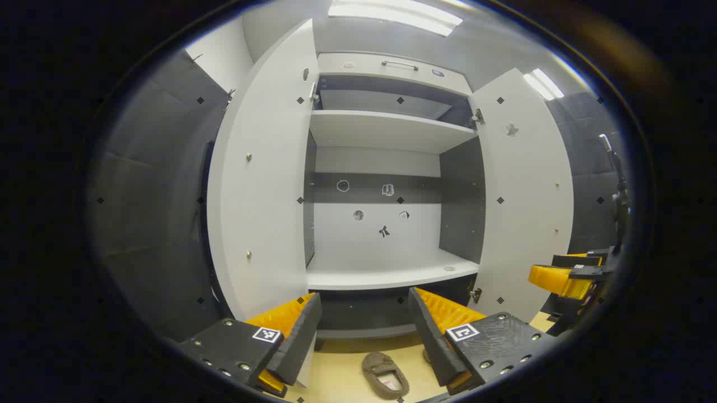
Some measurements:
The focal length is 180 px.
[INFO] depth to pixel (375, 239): 58.3 centimeters
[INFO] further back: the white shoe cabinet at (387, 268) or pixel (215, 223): The white shoe cabinet at (387, 268)
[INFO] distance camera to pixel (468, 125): 42.3 centimeters
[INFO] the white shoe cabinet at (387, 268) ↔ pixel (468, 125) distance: 53.0 centimeters
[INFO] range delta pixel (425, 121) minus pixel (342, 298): -16.5 centimeters
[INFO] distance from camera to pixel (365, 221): 58.4 centimeters
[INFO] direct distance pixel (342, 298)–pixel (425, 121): 68.9 centimeters
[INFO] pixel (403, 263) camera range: 46.1 centimeters
